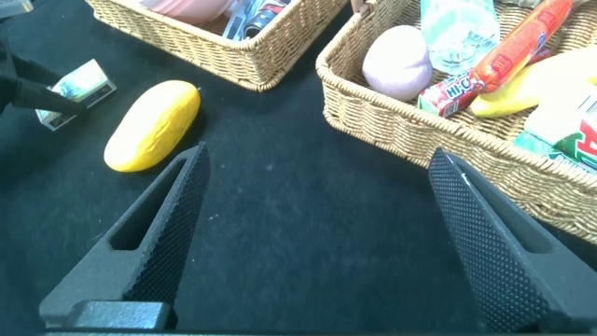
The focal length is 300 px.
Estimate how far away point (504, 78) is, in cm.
23.3
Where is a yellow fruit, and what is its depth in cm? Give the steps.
Position in the image: (159, 118)
Edges: (120, 171), (185, 82)
Size in the image = sqrt((185 - 120)^2 + (171 - 82)^2) = 110 px
Actual size ≈ 11.5 cm
Depth = focal length * actual size / size in the image = 300 * 11.5 / 110 = 31.4 cm
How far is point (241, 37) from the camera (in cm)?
36.2
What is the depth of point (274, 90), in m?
0.351
